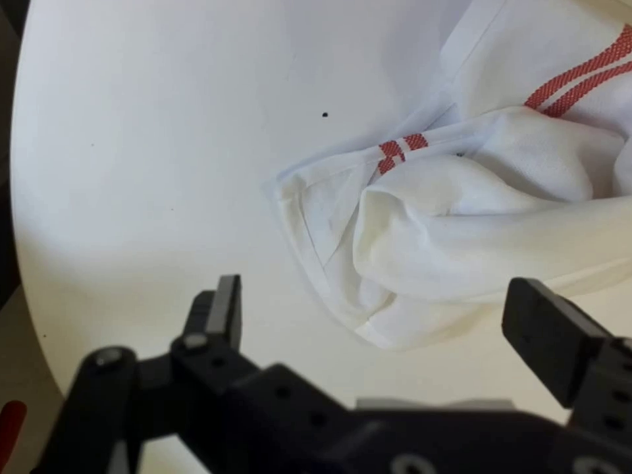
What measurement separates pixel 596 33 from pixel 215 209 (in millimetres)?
240

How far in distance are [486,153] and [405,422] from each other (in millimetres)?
247

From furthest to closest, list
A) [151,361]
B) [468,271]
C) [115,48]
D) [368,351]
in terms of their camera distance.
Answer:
[368,351] → [468,271] → [115,48] → [151,361]

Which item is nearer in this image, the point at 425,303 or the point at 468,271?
the point at 468,271

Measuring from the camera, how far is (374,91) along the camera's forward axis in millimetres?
294

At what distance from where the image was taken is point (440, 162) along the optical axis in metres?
0.29

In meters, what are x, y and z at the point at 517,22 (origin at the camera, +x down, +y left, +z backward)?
(-0.121, -0.113, -0.282)

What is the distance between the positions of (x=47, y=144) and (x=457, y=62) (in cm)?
24.6

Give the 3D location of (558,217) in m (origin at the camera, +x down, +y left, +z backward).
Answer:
(-0.010, -0.130, -0.271)

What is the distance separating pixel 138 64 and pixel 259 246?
0.444ft

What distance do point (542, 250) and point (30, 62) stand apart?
30.0cm

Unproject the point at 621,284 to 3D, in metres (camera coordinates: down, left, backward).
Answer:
(0.037, -0.237, -0.395)

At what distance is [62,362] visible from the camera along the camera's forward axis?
34.2 cm

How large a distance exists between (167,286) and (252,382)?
253 mm

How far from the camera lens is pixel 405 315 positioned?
36.6 cm

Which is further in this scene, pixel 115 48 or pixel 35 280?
pixel 35 280

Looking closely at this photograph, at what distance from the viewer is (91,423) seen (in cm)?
8.5

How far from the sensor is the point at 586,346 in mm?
129

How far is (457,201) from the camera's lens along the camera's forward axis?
11.46 inches

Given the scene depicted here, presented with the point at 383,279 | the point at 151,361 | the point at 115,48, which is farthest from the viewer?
the point at 383,279

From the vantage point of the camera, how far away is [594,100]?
29.6 cm

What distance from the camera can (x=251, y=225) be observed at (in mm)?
319
